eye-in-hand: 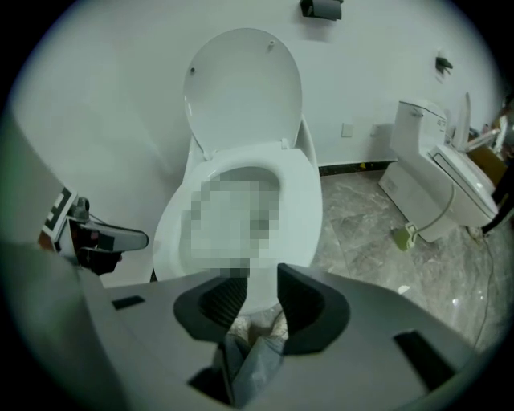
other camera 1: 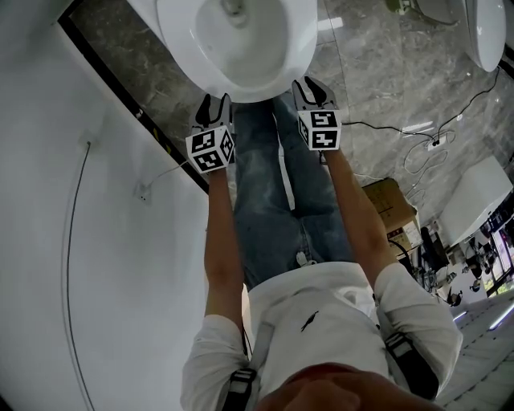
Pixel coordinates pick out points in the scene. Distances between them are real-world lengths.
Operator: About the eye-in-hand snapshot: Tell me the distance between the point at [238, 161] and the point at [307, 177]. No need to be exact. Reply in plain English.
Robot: I get 199 millimetres.
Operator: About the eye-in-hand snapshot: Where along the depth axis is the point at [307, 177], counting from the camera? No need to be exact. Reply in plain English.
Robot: 238 millimetres.
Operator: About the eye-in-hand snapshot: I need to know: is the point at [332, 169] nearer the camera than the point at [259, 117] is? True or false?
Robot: False.
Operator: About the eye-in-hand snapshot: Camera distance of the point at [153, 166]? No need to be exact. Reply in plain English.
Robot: About 631 millimetres from the camera.
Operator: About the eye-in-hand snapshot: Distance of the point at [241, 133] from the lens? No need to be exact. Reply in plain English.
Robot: About 351 millimetres from the camera.
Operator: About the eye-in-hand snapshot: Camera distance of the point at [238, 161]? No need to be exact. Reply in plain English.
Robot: Around 336 millimetres.
